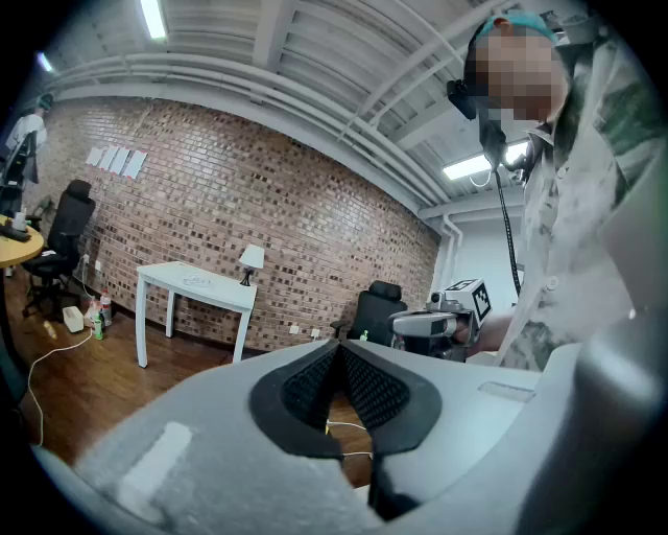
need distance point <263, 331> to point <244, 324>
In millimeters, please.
684 millimeters

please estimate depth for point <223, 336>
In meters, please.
1.300 meters

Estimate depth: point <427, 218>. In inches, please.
90.8 inches

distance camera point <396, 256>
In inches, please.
84.2 inches

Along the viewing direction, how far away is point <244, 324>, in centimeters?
89.3 centimeters

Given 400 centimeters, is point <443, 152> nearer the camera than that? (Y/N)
Y

